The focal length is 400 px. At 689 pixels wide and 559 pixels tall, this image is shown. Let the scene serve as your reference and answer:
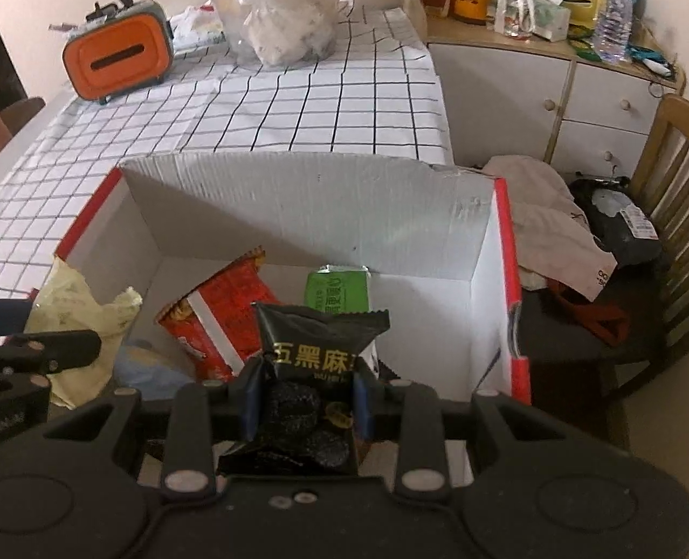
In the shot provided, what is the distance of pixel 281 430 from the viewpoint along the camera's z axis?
118mm

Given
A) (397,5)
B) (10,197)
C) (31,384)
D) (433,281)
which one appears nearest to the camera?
(31,384)

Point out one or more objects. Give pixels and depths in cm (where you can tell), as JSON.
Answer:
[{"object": "cluttered sideboard", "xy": [558, 46], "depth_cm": 59.8}, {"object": "wooden chair", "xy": [687, 229]}, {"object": "red packet", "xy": [218, 315], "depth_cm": 26.3}, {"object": "black snack packet", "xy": [320, 336], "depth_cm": 13.5}, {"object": "green packet", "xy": [337, 291], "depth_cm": 27.8}]

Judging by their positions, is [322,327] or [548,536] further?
[322,327]

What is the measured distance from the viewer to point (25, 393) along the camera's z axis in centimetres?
8.8

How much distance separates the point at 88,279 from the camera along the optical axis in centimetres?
24.1

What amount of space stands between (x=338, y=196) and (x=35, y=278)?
0.339 m

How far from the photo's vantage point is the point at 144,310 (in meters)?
0.309

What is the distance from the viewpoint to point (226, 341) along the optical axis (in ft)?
0.840

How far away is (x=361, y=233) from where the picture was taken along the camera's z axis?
0.290 meters

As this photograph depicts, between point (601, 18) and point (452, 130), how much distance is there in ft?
1.364

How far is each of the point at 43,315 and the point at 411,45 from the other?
0.669 meters

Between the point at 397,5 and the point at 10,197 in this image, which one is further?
the point at 397,5

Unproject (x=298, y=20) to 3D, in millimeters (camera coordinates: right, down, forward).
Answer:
(-61, -393, 515)

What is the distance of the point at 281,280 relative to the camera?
1.053ft

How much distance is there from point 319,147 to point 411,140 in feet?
0.346

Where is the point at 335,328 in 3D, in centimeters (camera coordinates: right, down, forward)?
(-0.3, 1.7, 14.0)

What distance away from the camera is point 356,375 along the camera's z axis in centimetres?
12.0
